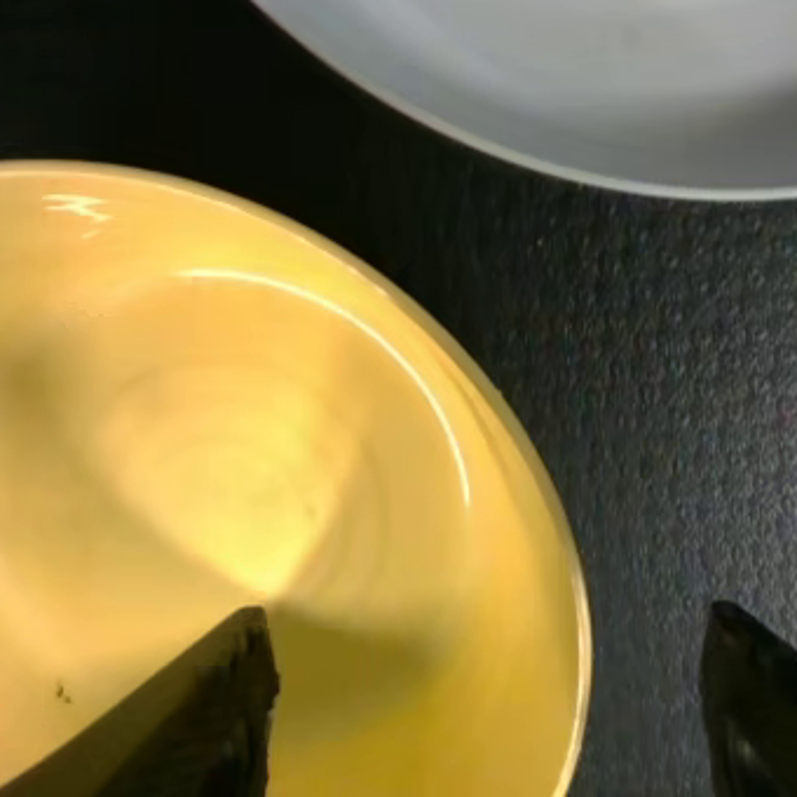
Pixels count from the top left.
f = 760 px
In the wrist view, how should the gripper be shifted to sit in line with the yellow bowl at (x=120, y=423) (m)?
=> left by 0.065, up by 0.006
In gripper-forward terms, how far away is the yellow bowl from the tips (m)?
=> 0.046
